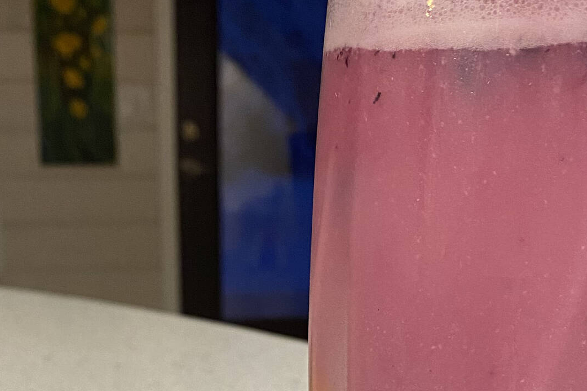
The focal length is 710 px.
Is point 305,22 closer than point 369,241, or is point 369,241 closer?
point 369,241

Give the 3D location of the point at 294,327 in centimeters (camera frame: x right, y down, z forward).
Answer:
(0, 60, 323)

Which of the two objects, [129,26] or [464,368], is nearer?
[464,368]

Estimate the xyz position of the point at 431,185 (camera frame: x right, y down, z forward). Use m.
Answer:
(0.04, 0.00, 0.22)

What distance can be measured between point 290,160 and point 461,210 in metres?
3.06

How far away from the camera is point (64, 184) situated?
2.91 metres

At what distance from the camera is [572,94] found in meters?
0.22

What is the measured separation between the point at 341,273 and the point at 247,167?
295 cm

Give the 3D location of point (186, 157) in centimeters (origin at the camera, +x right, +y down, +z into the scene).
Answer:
(-46, -16, 301)

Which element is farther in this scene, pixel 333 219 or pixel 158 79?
pixel 158 79

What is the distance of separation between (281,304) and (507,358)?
10.2 ft

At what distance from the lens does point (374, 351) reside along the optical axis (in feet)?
0.77

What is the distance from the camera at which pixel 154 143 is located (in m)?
2.94

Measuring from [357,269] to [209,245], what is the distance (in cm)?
286

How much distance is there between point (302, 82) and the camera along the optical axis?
3.24 metres

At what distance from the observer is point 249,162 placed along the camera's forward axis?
3.19 metres

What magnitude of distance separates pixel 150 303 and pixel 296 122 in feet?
3.44

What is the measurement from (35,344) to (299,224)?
2.64 m

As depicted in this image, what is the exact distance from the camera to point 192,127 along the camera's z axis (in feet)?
9.80

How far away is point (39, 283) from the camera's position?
2973mm

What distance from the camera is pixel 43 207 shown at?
2.91 m
